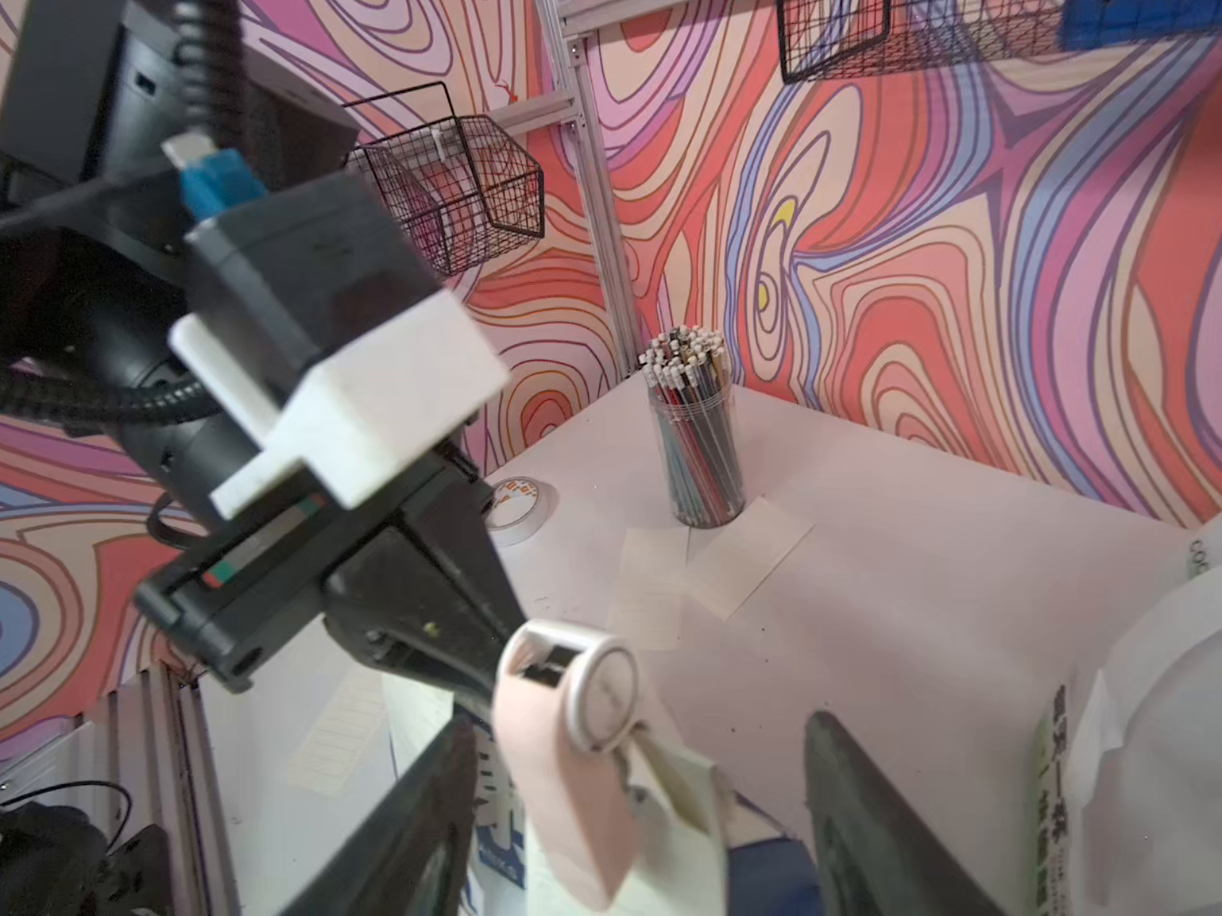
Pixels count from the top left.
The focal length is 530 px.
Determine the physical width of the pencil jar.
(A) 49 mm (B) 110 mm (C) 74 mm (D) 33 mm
C
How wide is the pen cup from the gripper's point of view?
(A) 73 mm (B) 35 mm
A
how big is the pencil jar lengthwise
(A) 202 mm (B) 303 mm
A
